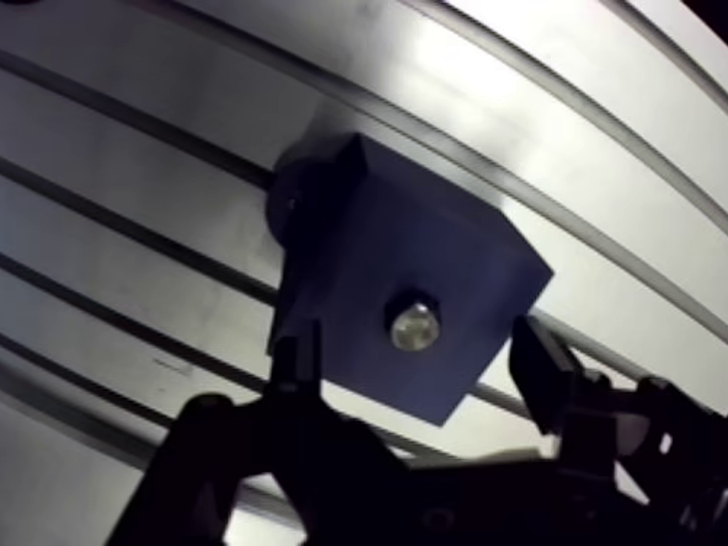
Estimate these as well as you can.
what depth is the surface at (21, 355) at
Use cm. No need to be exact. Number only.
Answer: 27
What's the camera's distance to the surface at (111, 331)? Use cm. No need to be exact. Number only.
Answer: 26
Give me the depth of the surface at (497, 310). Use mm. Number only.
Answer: 189
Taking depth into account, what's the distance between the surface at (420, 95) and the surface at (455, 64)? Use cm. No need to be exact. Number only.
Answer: 2
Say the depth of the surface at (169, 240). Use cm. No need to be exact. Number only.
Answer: 25
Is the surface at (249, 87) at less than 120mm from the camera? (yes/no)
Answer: No.
